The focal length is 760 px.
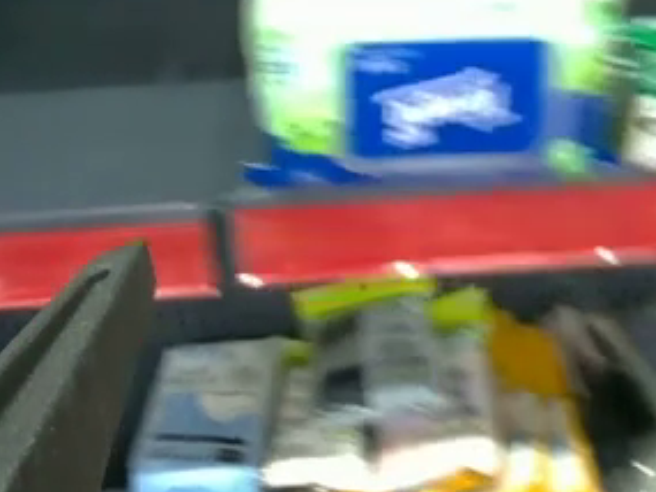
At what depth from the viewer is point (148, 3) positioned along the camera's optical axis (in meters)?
0.606

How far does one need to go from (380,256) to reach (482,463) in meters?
0.410

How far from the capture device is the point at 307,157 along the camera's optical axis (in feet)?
1.309

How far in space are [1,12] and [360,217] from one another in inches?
14.62

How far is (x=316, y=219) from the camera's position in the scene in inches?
16.15

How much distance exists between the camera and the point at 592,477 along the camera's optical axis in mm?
781

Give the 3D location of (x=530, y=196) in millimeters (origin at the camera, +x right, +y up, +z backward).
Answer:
(113, 27, -409)

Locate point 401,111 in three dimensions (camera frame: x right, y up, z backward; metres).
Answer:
(0.038, 0.067, -0.381)

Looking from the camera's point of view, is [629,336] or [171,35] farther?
[629,336]

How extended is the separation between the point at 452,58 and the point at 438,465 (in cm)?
49.9

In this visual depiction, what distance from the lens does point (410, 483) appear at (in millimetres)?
758

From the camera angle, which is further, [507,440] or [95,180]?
[507,440]

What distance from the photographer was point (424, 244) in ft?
1.381

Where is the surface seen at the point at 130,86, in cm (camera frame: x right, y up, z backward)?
(-13.0, 10.6, -51.7)

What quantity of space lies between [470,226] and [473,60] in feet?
0.314

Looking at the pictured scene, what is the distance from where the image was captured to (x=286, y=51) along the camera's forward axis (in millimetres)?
366

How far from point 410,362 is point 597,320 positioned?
0.300m

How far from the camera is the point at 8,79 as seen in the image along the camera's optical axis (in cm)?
53.4

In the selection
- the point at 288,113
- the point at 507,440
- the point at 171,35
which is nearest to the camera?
the point at 288,113

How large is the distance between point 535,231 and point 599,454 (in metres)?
0.525

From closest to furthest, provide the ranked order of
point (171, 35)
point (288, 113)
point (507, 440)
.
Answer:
1. point (288, 113)
2. point (171, 35)
3. point (507, 440)

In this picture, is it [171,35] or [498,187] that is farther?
[171,35]

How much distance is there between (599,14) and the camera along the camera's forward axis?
1.190 feet
